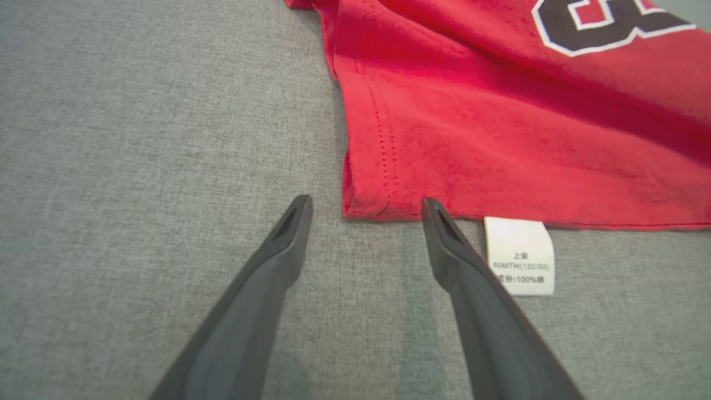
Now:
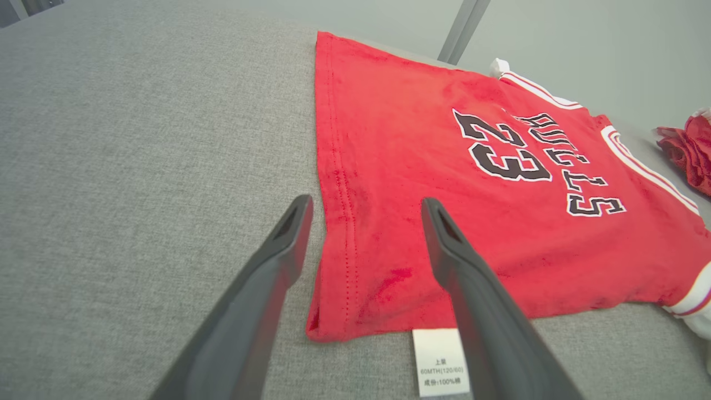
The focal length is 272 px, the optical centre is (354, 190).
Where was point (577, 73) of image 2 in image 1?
out of view
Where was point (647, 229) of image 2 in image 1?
out of view
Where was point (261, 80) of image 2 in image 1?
[119, 25]
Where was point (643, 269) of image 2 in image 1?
out of view
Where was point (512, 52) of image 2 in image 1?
out of view
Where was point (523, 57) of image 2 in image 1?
out of view
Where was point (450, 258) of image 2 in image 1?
on the gripper
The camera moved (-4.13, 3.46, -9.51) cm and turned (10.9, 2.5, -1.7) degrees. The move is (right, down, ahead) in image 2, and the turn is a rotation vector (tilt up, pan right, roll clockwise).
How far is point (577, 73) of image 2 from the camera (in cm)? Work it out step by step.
Same point in image 1: out of view, so can't triangulate
Depth ≈ 73.7 cm
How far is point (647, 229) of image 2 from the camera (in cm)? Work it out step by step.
Same point in image 1: out of view, so can't triangulate
Depth ≈ 22.5 cm
